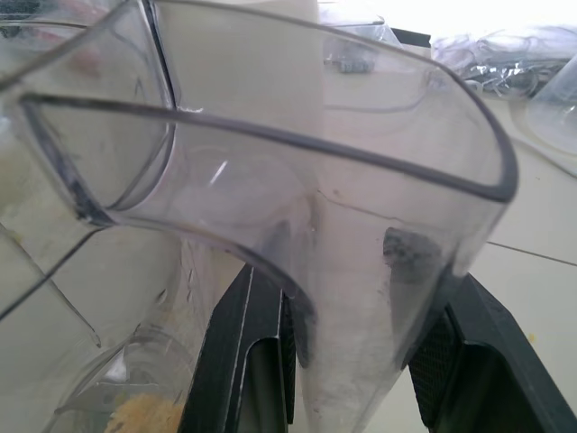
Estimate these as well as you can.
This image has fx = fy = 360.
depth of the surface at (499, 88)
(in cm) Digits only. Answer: 40.9
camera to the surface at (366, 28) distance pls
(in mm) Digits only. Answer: 501
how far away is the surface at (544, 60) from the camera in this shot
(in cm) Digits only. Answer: 38.9
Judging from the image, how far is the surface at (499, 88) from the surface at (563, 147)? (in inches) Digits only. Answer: 4.5
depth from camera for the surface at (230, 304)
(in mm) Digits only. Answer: 67
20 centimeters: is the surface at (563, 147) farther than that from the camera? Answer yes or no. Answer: yes
